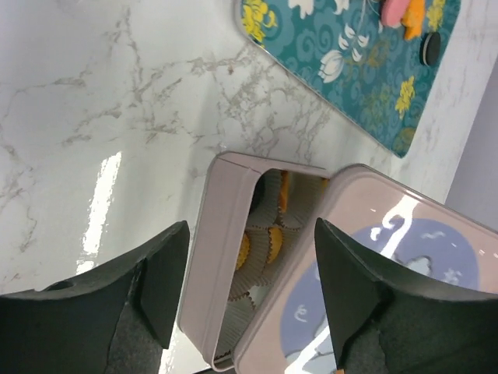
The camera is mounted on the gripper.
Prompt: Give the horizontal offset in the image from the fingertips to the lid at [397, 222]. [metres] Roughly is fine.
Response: Right: 0.10 m

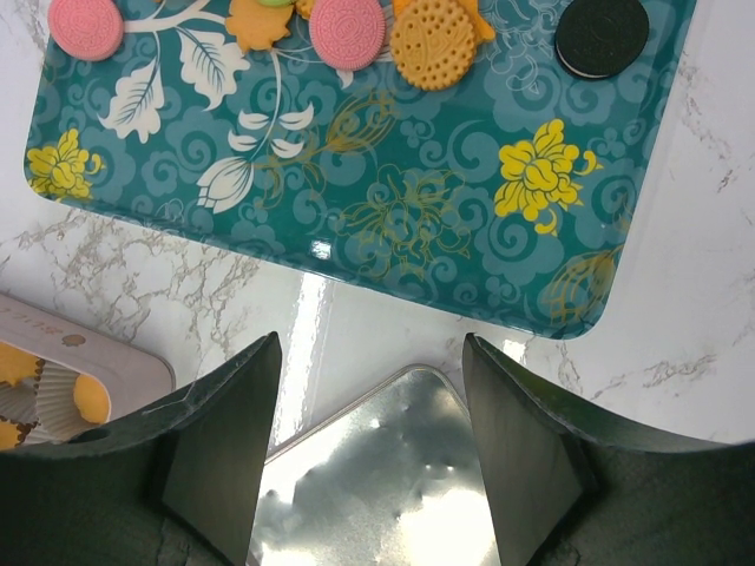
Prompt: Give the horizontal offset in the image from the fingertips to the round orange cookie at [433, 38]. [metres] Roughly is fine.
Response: Right: 0.03 m

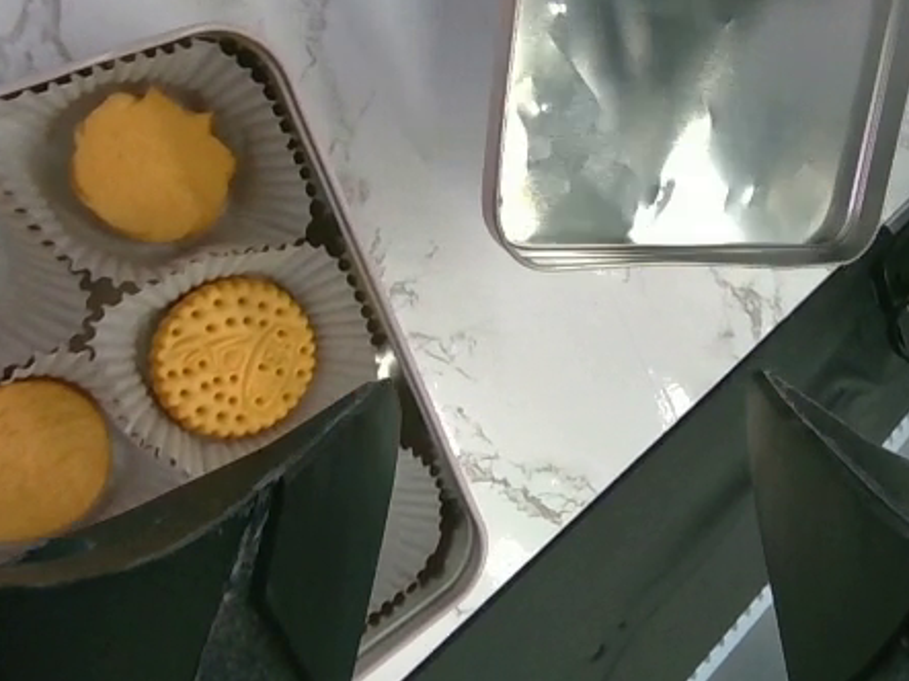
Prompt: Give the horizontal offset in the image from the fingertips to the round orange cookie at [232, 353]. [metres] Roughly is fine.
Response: Left: 0.10 m

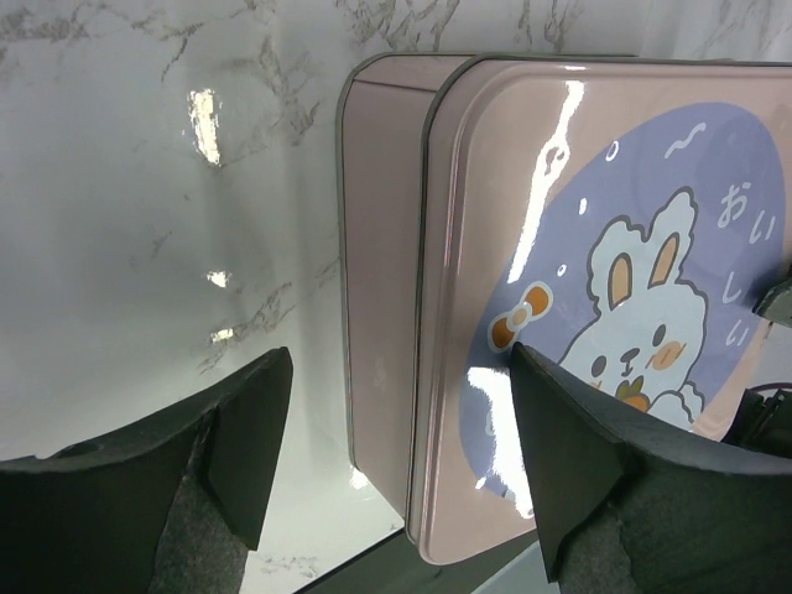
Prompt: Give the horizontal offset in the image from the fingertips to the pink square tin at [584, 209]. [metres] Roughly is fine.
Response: Right: 0.05 m

